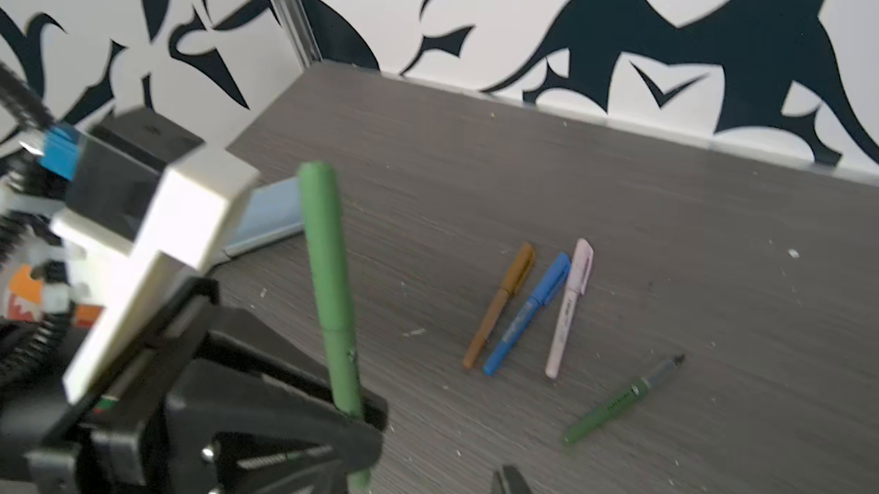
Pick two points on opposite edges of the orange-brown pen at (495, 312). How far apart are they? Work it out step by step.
Actual size ≈ 13.6 cm
Opposite edges: (465, 368), (532, 246)
Size in pixels = √((532 - 465)² + (368 - 246)²) = 139 px
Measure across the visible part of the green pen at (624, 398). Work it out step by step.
Actual size ≈ 12.1 cm
Opposite edges: (563, 441), (683, 359)
Size in pixels = √((683 - 563)² + (441 - 359)²) = 145 px
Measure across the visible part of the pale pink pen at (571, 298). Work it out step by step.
Actual size ≈ 13.5 cm
Opposite edges: (550, 378), (587, 242)
Size in pixels = √((587 - 550)² + (378 - 242)²) = 141 px
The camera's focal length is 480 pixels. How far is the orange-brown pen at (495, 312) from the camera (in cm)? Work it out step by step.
Distance from the camera = focal length × actual size / size in pixels = 480 × 13.6 / 139 = 47.0 cm
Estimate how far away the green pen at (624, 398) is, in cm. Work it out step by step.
Distance from the camera = focal length × actual size / size in pixels = 480 × 12.1 / 145 = 40.1 cm
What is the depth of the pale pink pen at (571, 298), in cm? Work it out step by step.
Distance from the camera = focal length × actual size / size in pixels = 480 × 13.5 / 141 = 46.0 cm
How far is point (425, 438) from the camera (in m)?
0.408
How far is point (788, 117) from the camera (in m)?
0.504
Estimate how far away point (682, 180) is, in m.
0.518
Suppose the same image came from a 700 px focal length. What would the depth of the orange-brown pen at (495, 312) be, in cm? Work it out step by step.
Distance from the camera = focal length × actual size / size in pixels = 700 × 13.6 / 139 = 68.5 cm
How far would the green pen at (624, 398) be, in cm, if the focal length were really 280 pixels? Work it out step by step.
Distance from the camera = focal length × actual size / size in pixels = 280 × 12.1 / 145 = 23.4 cm
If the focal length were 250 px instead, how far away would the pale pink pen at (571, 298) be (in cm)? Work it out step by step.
Distance from the camera = focal length × actual size / size in pixels = 250 × 13.5 / 141 = 23.9 cm
